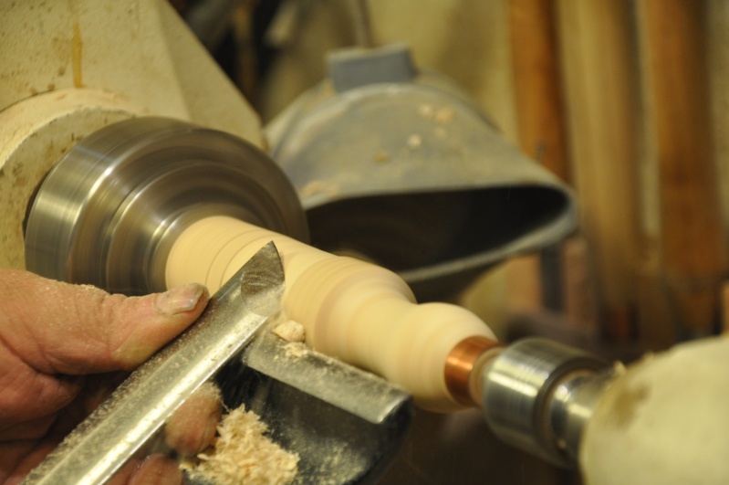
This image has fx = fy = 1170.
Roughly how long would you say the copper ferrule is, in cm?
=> 2.2 cm
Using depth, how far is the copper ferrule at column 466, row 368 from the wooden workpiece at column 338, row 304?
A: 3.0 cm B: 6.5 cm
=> B
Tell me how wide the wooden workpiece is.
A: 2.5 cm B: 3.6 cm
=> B
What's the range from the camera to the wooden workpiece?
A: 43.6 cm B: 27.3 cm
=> A
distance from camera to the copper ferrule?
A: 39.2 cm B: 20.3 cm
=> A
